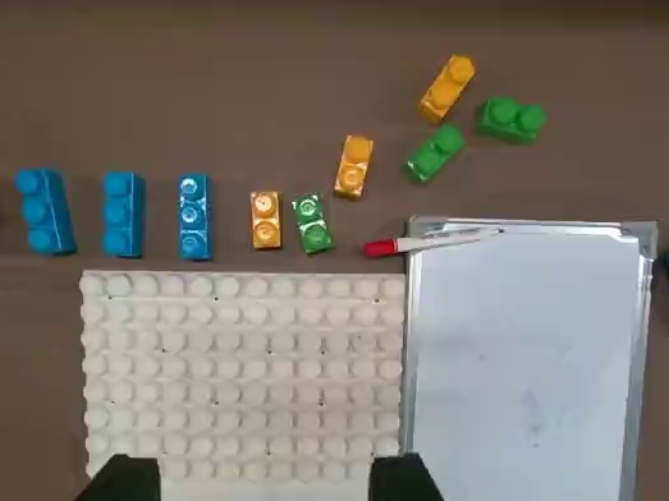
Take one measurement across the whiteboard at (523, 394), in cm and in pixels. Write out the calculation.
Actual size ≈ 29.4 cm
Endpoints: (402, 391), (641, 398)
Size in pixels = sqrt((641 - 402)^2 + (398 - 391)^2) = 239 px
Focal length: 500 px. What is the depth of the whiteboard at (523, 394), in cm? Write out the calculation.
Depth = focal length * actual size / size in pixels = 500 * 29.4 / 239 = 61.5 cm
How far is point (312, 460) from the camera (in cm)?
59.0
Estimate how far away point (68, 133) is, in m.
0.585
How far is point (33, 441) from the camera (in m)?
0.621
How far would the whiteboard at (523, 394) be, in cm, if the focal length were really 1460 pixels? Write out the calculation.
Depth = focal length * actual size / size in pixels = 1460 * 29.4 / 239 = 179.6 cm
